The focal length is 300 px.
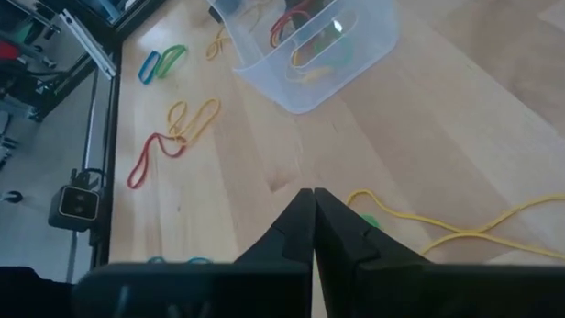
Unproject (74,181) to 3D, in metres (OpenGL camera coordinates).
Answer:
(-0.275, -0.030, -0.394)

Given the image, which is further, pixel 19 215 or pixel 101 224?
pixel 19 215

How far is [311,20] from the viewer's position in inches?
7.91

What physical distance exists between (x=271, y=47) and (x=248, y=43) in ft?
0.150

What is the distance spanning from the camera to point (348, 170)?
231 mm

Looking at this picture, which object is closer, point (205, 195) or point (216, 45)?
point (205, 195)

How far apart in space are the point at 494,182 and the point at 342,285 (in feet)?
0.506

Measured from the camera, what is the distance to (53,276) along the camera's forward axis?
186.2 cm

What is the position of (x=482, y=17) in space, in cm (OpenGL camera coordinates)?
(15.2, 10.7, -22.2)

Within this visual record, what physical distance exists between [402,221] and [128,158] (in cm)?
37.3

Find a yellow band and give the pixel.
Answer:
[466, 232]

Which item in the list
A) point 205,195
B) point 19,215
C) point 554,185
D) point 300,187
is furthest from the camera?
point 19,215

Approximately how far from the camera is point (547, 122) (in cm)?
17.4

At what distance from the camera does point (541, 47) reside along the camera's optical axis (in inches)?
7.55

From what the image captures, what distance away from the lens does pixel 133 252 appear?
331mm

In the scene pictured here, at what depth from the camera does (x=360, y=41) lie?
0.762ft

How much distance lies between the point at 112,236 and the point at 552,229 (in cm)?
41.2

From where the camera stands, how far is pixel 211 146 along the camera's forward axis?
0.331 meters
